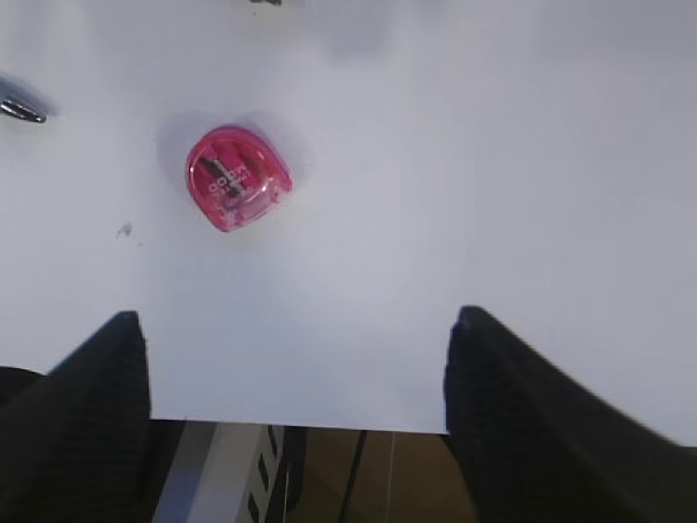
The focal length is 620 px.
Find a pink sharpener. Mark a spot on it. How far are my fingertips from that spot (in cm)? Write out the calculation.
Where the fingertips would meet: at (292, 326), depth ≈ 12.1 cm
Pink sharpener: at (238, 179), depth ≈ 24.9 cm
Ahead = object depth - fingertip depth = 24.9 - 12.1 = 12.8 cm
Right of the fingertips ≈ -2.3 cm
Down from the fingertips ≈ -3.2 cm
Distance = √(ahead² + right² + down²) = √(12.8² + (-2.3)² + (-3.2)²) = 13.4 cm
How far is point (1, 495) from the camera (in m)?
0.065
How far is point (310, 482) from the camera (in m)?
1.189
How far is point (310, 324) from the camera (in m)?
0.283
